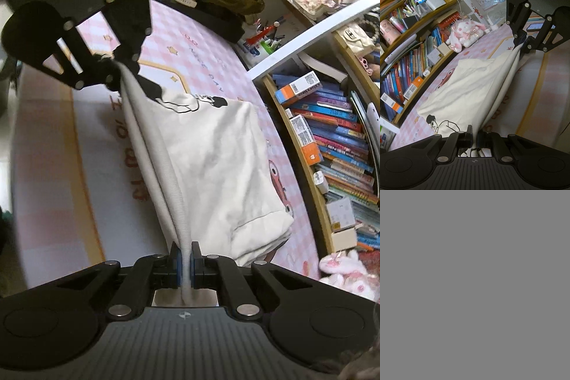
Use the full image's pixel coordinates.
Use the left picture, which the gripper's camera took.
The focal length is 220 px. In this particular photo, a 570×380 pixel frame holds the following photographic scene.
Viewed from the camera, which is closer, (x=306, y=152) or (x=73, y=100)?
(x=73, y=100)

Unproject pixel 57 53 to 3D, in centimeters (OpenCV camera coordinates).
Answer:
(-8.9, -9.4, 10.7)

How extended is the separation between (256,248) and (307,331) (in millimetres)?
229

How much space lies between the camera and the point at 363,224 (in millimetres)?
475

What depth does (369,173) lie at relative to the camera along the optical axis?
47.1 centimetres

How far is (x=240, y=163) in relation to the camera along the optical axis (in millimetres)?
309

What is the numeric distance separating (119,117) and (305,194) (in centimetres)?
54.6

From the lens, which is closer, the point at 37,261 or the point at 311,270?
the point at 37,261

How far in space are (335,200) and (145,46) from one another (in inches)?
23.79

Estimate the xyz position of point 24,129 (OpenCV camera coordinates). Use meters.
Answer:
(-0.146, -0.056, 0.148)

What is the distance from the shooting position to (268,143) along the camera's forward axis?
0.48 meters

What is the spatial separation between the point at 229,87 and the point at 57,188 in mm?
428

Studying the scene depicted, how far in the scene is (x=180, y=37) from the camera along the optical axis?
0.41 meters

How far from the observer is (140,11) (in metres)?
0.13

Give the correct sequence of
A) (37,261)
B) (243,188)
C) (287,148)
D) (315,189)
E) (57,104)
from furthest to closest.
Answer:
(287,148) > (315,189) > (243,188) > (57,104) > (37,261)

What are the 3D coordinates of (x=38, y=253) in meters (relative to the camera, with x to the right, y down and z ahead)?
(-0.112, 0.046, 0.128)

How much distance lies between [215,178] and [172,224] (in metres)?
0.13

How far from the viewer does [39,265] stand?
12.6 centimetres

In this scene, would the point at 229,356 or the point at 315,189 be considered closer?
the point at 229,356

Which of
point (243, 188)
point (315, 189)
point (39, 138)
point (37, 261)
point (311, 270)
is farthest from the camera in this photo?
point (315, 189)

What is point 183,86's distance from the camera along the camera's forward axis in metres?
0.33

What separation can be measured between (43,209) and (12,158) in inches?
2.07

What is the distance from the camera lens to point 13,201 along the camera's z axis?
0.415 feet
